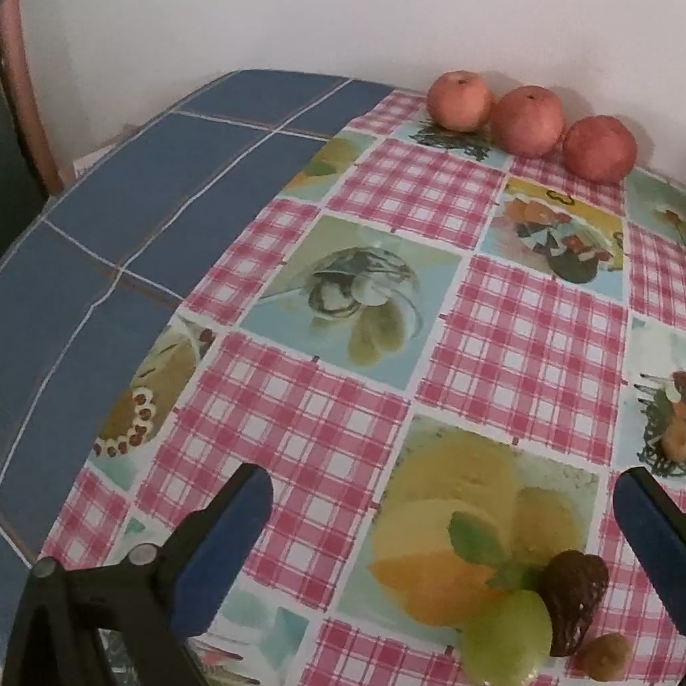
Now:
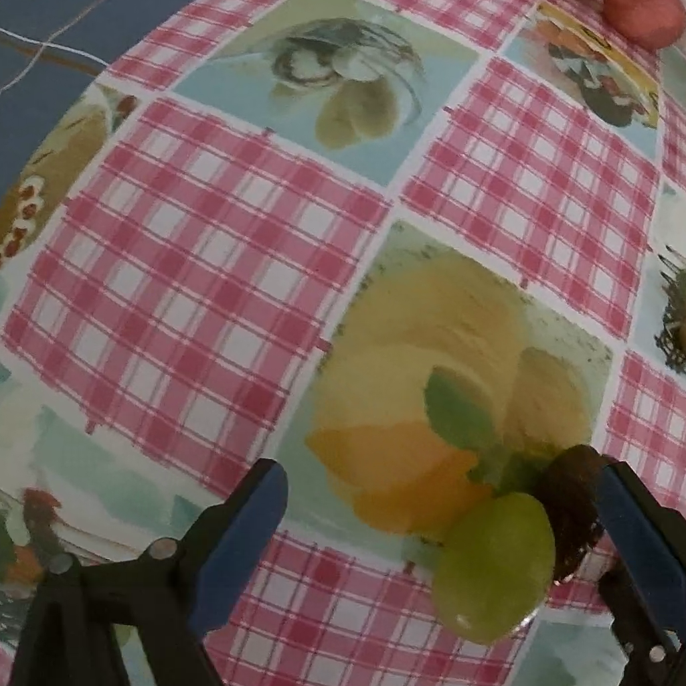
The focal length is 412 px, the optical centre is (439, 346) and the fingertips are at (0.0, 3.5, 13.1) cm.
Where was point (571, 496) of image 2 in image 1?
[564, 585]
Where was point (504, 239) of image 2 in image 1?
[497, 412]
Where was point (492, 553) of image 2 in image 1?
[503, 630]
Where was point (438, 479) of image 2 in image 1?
[464, 587]
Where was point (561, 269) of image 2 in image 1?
[545, 423]
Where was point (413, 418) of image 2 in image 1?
[442, 548]
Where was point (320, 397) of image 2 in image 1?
[376, 539]
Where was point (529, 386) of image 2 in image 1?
[527, 515]
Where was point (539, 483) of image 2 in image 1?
[539, 582]
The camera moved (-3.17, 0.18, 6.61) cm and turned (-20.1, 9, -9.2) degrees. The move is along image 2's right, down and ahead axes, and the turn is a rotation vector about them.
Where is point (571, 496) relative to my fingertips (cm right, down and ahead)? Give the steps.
Match in image 1: (564, 585)
Lens distortion: noticeable, but triangulation still works here
Without the rotation = (564, 585) rotated by (20.1, -9, 9.2) degrees = (462, 425)
Parallax in x = 462 - 571 = -109 px
Pixels from centre = 462 - 439 = 23 px
Depth = (focal length × move right - pixels from centre × move ahead) / parallax = (412 × (-3.17) - 23 × 6.61) / (-109) = (-1306.04 - 152.03) / (-109) = -1458.07 / (-109) = 13.4 cm
Right of the camera ≈ 4.7 cm
Down from the camera ≈ 5.3 cm
From the fingertips = (right, down, depth) - fingertips = (4.7, 5.3, 13.4) - (0.0, 3.5, 13.1) = (4.7, 1.8, 0.3) cm
If I closed now, would that point be between the fingertips? no
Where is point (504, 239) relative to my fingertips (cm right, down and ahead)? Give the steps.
Match in image 1: (497, 412)
Lens distortion: small
Without the rotation = (497, 412) rotated by (20.1, -9, 9.2) degrees = (432, 270)
Parallax in x = 432 - 504 = -72 px
Pixels from centre = 432 - 439 = -7 px
Depth = (focal length × move right - pixels from centre × move ahead) / parallax = (412 × (-3.17) - (-7) × 6.61) / (-72) = (-1306.04 - (-46.27)) / (-72) = -1259.77 / (-72) = 17.5 cm
Right of the camera ≈ 2.9 cm
Down from the camera ≈ -4.7 cm
From the fingertips = (right, down, depth) - fingertips = (2.9, -4.7, 17.5) - (0.0, 3.5, 13.1) = (2.9, -8.2, 4.4) cm
If I closed now, would that point be between the fingertips? no
